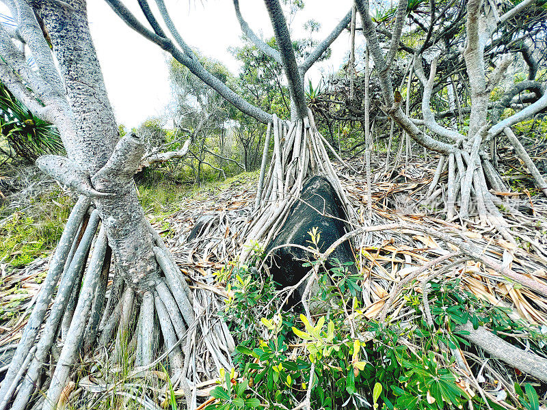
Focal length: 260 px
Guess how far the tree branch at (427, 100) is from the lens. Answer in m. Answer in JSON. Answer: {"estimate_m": 2.4}
